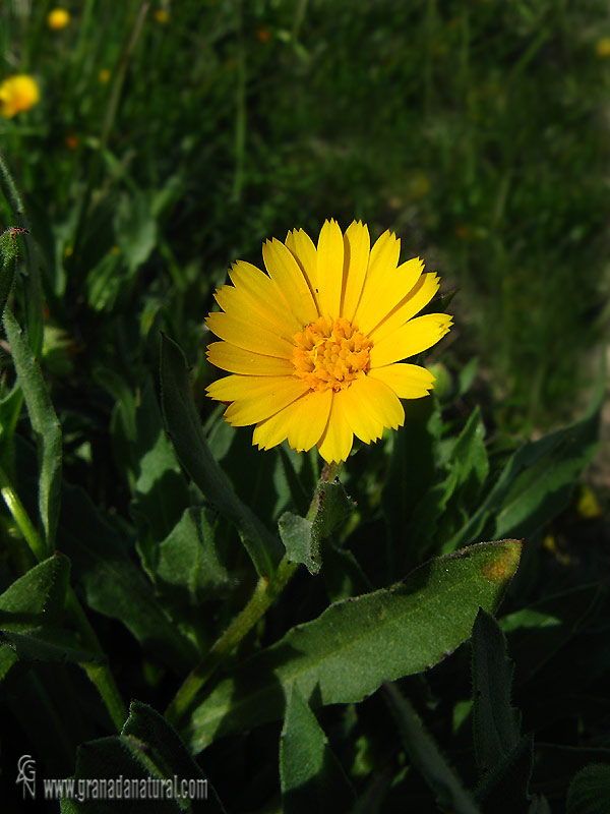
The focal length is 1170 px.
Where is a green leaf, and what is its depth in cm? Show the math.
Position in the image: (364, 641)
Edge pixels: (187, 733), (520, 553)
Size in pixels = √((520 − 187)² + (733 − 553)²) = 379 px
Physical size ≈ 4.9 cm
Distance = focal length × physical size / size in pixels = 1170 × 4.9 / 379 = 15.1 cm
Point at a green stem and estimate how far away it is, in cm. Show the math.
Position in the image: (242, 620)
Edge pixels: (171, 721), (340, 465)
Size in pixels = √((340 − 171)² + (721 − 465)²) = 307 px
Physical size ≈ 4.1 cm
Distance = focal length × physical size / size in pixels = 1170 × 4.1 / 307 = 15.6 cm
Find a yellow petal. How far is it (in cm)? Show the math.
Position in the image: (378, 271)
Edge pixels: (357, 325), (392, 232)
Size in pixels = √((392 − 357)² + (325 − 232)²) = 99 px
Physical size ≈ 1.3 cm
Distance = focal length × physical size / size in pixels = 1170 × 1.3 / 99 = 15.4 cm
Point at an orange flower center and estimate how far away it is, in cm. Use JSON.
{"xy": [330, 354], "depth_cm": 14.6}
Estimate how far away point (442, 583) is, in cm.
14.6
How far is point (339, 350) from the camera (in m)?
0.15
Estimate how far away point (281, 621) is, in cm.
18.0
